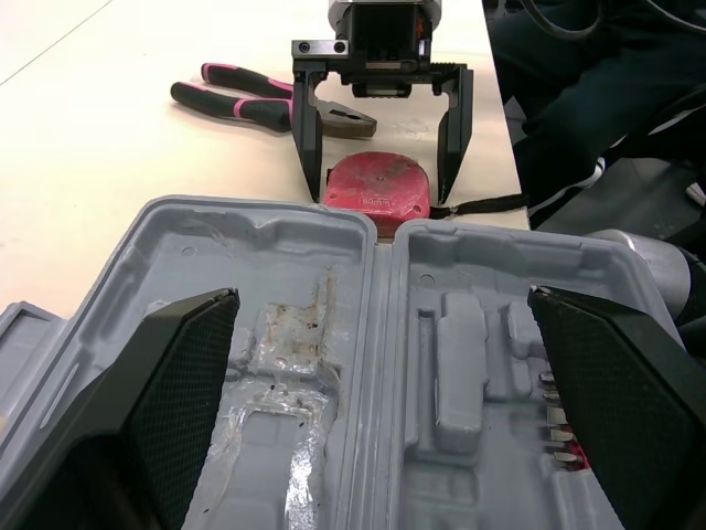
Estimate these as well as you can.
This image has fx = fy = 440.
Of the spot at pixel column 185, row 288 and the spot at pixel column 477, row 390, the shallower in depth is the spot at pixel column 477, row 390.
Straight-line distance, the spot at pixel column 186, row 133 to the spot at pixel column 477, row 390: 271 mm.
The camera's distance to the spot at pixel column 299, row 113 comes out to 245 mm.
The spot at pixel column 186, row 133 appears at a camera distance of 320 mm.
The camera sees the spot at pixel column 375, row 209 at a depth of 231 mm.
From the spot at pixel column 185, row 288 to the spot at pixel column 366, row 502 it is 135 mm.
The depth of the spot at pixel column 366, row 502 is 137 mm.
